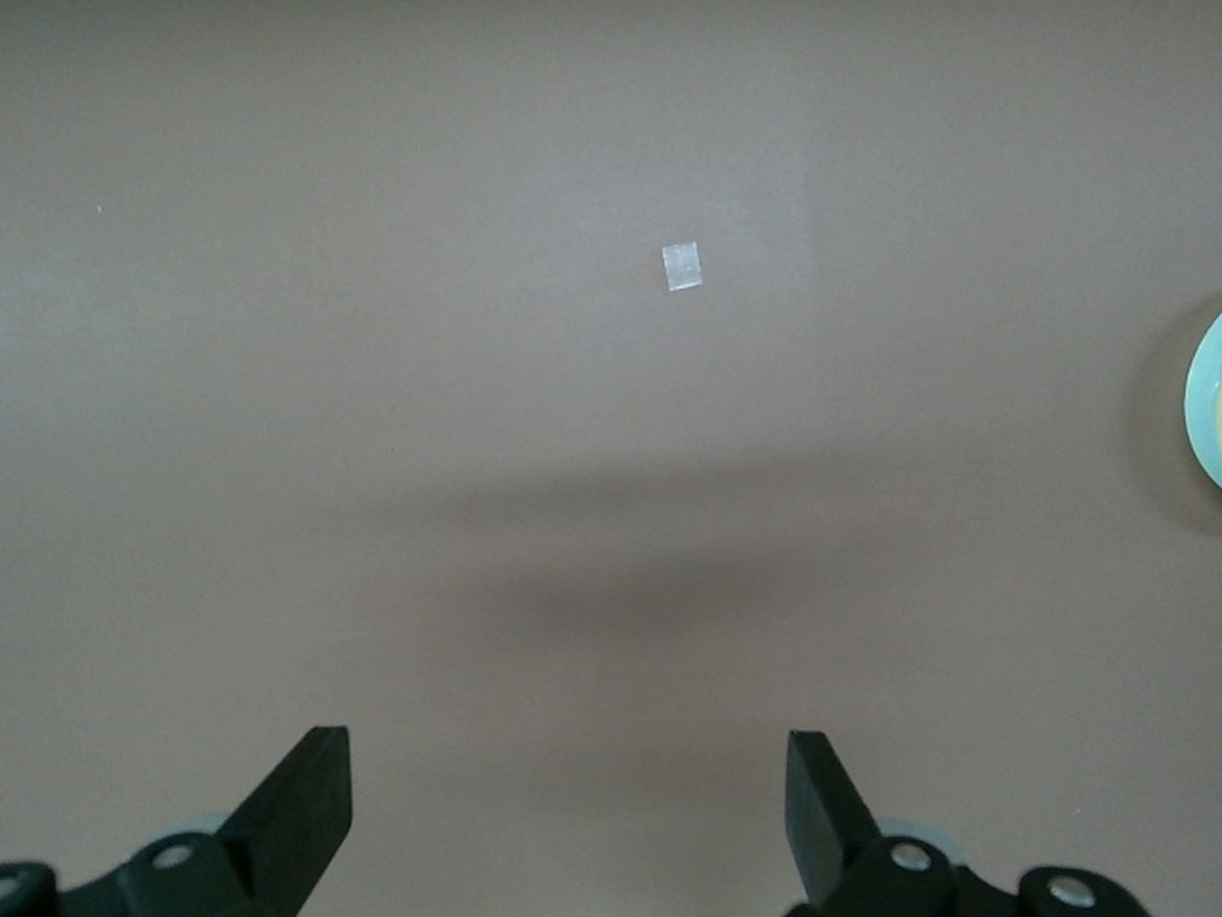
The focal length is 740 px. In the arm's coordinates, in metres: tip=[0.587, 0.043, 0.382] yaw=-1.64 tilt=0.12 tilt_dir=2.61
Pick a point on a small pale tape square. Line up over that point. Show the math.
Small pale tape square: pixel (680, 258)
Spot straight below the gripper: (631, 447)
Gap right in the picture ≈ 0.037 m
Gap up in the picture ≈ 0.134 m
Picture right, in the arm's axes = (cos(yaw), sin(yaw)) = (cos(-1.64), sin(-1.64)) = (-0.069, -0.998)
Picture up, in the arm's axes = (-sin(yaw), cos(yaw)) = (0.998, -0.069)
Move = gap right × picture right + gap up × picture up = 0.037 × (-0.069, -0.998) + 0.134 × (0.998, -0.069) = (0.131, -0.046) m
New position = tip + move = (0.587, 0.043) + (0.131, -0.046) = (0.718, -0.003) m
Distance to move = √(0.131² + (-0.046)²) = 0.139 m
Lined up already (within 0.02 m)? 0.139 ≥ 0.02, so no
